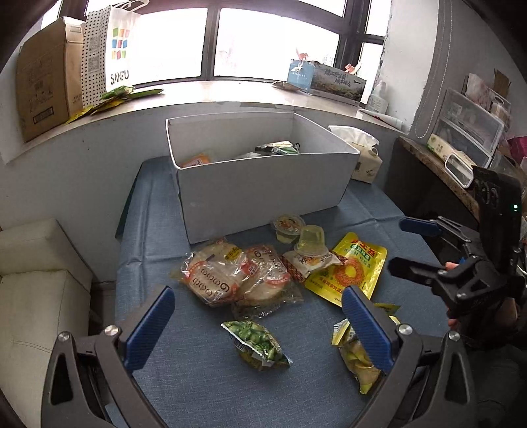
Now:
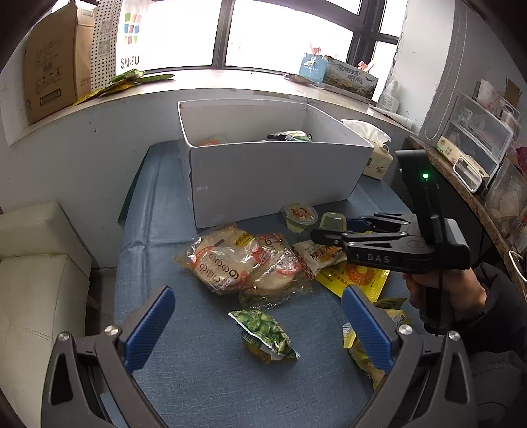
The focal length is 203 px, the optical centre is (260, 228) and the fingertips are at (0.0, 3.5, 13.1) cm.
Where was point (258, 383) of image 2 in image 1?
[253, 389]
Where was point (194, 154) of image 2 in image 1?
[182, 175]
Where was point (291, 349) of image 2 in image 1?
[282, 356]
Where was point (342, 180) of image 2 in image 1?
[330, 188]
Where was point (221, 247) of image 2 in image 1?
[212, 261]
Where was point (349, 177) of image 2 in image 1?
[337, 184]
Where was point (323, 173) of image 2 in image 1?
[310, 183]
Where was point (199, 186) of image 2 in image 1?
[190, 203]
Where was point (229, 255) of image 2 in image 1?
[220, 269]
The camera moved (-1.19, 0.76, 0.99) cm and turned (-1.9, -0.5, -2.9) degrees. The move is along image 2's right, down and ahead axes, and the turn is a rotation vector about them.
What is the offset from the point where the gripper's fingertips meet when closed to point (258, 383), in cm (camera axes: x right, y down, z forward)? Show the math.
In image 1: (253, 389)
Lens distortion: too large to triangulate
Depth by eye ~ 15.3 cm
Right of the camera ~ -0.1 cm
Down from the camera ~ 14.9 cm
From the fingertips = (right, down, depth) - fingertips = (-0.1, 14.9, 15.3) - (0.0, 3.5, 13.1) = (-0.1, 11.4, 2.2) cm
Between the fingers? no
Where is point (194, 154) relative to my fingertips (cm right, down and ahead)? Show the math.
In image 1: (182, 175)
Lens distortion: too large to triangulate
Depth by eye ~ 18.1 cm
Right of the camera ~ -6.3 cm
Down from the camera ~ -7.2 cm
From the fingertips = (right, down, depth) - fingertips = (-6.3, -7.2, 18.1) - (0.0, 3.5, 13.1) = (-6.3, -10.7, 5.0) cm
Between the fingers? no
